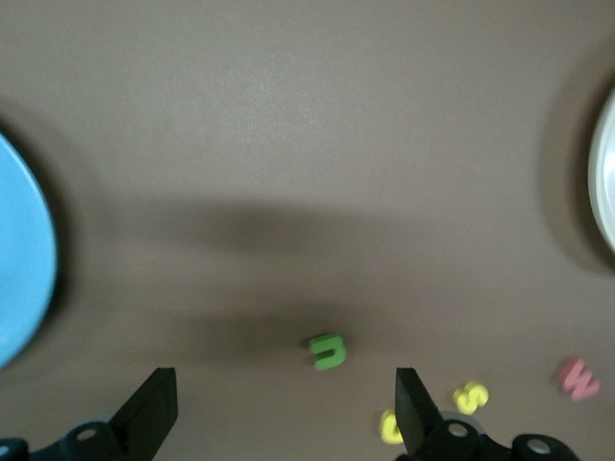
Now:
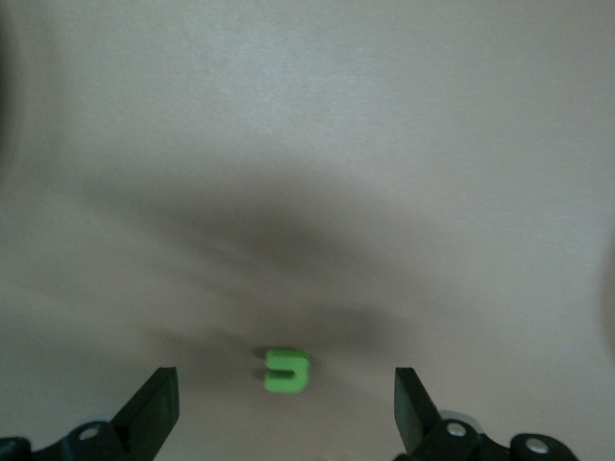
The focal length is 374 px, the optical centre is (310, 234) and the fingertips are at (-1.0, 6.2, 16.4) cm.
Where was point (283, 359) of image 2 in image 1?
[323, 342]
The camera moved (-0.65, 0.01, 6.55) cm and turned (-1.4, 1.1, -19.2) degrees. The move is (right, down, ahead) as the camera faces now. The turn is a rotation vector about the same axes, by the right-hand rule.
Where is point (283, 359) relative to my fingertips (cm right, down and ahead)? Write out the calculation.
Match in image 1: (323, 342)
Lens distortion: small
Without the rotation = (323, 342) rotated by (1.4, -1.1, 19.2) degrees = (281, 329)
Parallax in y = 329 - 359 = -30 px
Pixels from centre = 329 - 234 = 95 px
Depth = (focal length * move down - pixels from centre * move ahead) / parallax = (374 * 0.01 - 95 * 6.55) / (-30) = (3.74 - 622.25) / (-30) = -618.51 / (-30) = 20.6 cm
Right of the camera = (x - centre x) * depth / focal length = (283 - 310) * 20.6 / 374 = -1.5 cm
Down from the camera = (y - centre y) * depth / focal length = (359 - 234) * 20.6 / 374 = 6.9 cm
Offset = (right, down, depth) - fingertips = (-1.5, 6.9, 20.6) - (-1.0, 6.2, 16.4) = (-0.5, 0.7, 4.2) cm
Would the fingertips close on that exact spot? no
